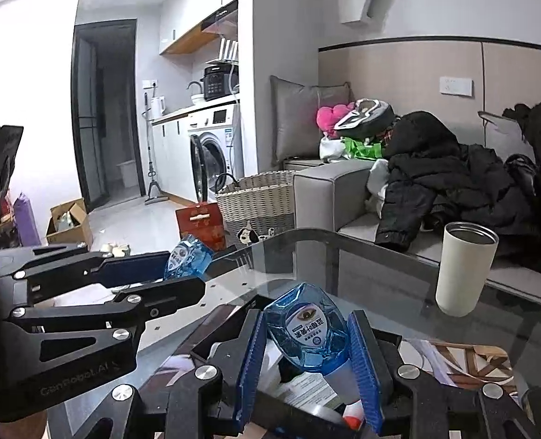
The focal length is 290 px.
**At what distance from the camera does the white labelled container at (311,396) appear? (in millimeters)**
243 millimeters

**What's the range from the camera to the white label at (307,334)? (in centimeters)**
10.7 centimeters

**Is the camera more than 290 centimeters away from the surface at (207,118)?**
No

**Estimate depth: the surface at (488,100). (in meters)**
0.979 meters

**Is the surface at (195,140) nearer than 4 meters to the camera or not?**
Yes

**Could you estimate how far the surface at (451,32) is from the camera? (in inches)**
39.7 inches

